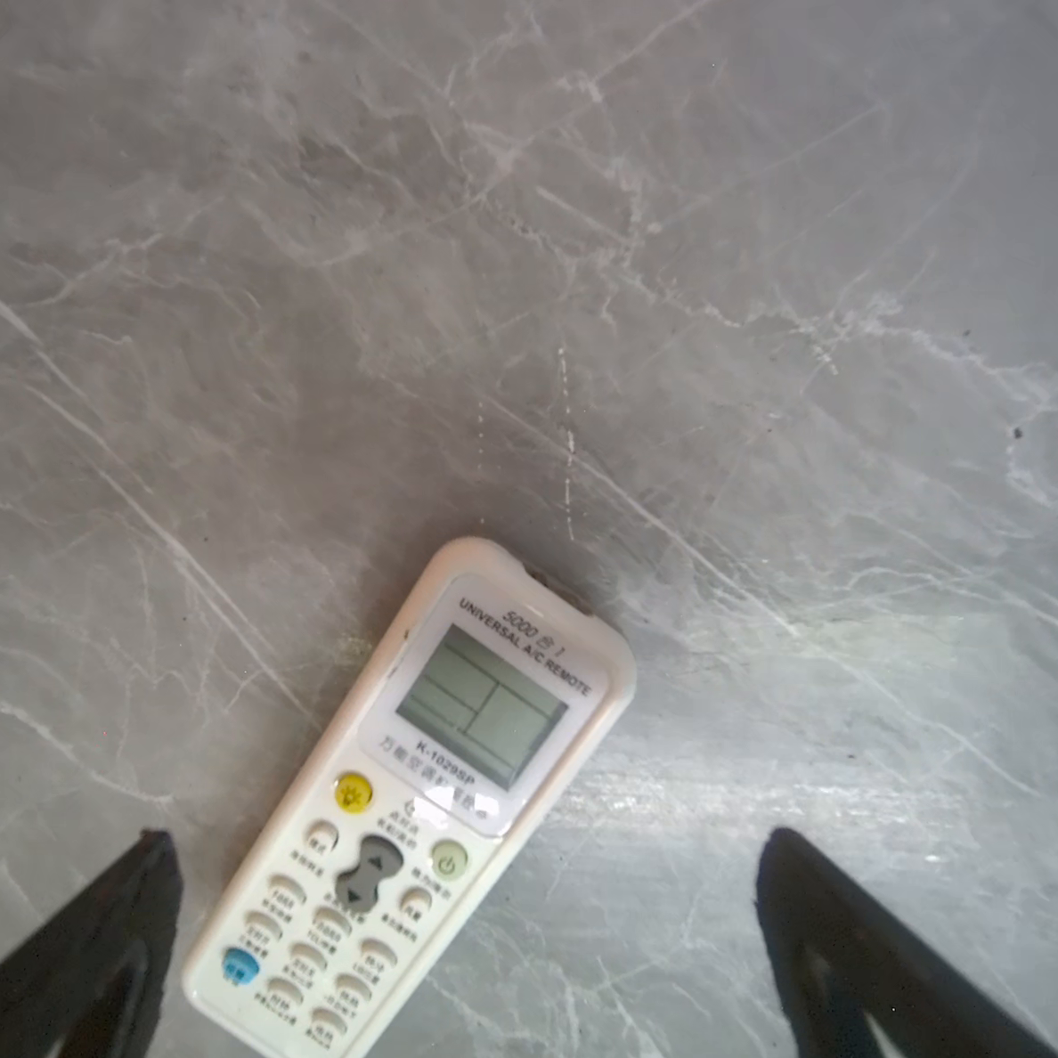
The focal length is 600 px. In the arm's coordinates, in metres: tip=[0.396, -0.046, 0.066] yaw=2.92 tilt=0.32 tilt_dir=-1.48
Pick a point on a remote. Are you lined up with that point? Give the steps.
Remote: pixel (496, 684)
Going straight down, the gripper lands at: (482, 751)
Error right in the image ≈ 0.003 m
Error up in the image ≈ 0.014 m
Image right, in the arm's axes = (cos(yaw), sin(yaw)) = (cos(2.92), sin(2.92)) = (-0.976, 0.220)
Image up, in the arm's axes = (-sin(yaw), cos(yaw)) = (-0.220, -0.976)
Move = error right × image right + error up × image up = 0.003 × (-0.976, 0.220) + 0.014 × (-0.220, -0.976) = (-0.006, -0.013) m
Goal = tip + move = (0.396, -0.046) + (-0.006, -0.013) = (0.390, -0.059) m
Distance to move = √((-0.006)² + (-0.013)²) = 0.014 m
Lined up (within 0.02 m)? 0.014 < 0.02, so yes
